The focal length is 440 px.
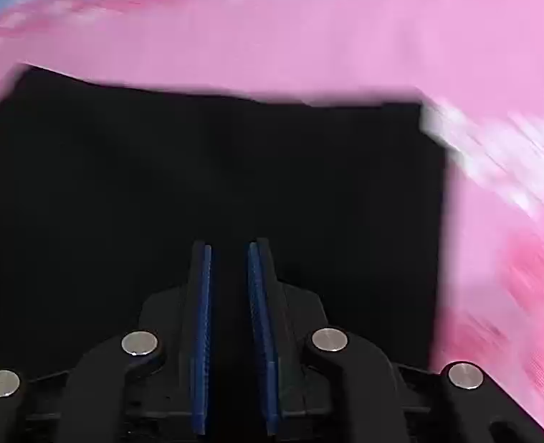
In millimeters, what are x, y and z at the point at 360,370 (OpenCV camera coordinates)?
(15, 26, 72)

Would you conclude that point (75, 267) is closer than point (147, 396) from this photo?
No

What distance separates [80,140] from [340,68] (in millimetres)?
177

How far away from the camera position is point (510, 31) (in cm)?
26.7

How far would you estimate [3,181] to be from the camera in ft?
0.797

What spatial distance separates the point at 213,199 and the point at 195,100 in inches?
2.60

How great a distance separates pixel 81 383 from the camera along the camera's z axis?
0.215 ft

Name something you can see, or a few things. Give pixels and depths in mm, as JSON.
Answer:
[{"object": "pants", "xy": [207, 195], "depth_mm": 206}]

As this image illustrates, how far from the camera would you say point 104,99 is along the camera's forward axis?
0.250 meters

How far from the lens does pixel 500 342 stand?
0.173 m

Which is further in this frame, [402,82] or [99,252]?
[402,82]

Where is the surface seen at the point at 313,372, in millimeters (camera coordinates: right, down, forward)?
(8, 27, 76)

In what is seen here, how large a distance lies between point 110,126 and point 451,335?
209 millimetres

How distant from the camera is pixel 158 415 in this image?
66 millimetres

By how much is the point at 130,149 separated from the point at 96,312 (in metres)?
0.089

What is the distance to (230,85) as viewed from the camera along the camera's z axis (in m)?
0.308

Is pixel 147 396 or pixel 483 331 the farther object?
pixel 483 331

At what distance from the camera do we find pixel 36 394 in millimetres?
67
